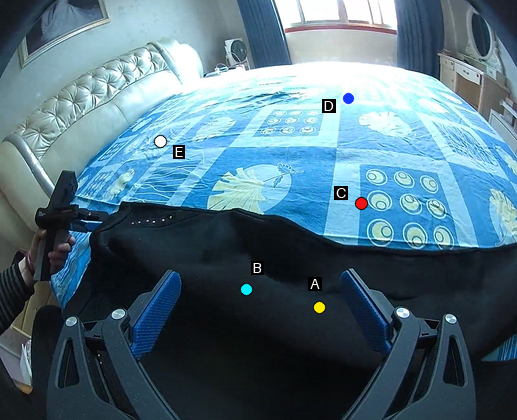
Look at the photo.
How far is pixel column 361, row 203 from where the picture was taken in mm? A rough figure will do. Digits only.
223
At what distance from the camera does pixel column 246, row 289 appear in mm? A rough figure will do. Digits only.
154
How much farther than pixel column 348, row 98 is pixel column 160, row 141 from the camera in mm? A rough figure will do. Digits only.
104
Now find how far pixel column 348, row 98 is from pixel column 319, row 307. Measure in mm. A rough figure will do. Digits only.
568
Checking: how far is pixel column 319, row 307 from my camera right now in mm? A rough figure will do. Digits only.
146
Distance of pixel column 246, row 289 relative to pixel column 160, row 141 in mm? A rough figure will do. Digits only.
613
